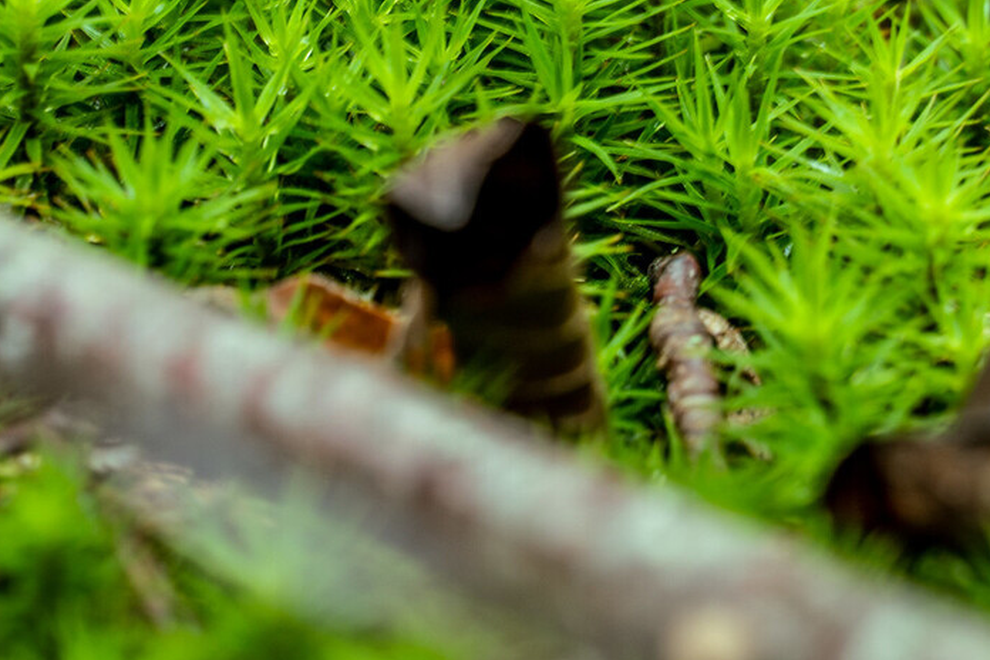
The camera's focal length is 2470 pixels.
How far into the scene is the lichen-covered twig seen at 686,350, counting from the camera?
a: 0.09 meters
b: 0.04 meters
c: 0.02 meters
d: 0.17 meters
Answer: d
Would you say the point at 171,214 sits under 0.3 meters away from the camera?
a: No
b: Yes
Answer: b
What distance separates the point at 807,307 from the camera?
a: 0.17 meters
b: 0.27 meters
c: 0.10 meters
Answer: a
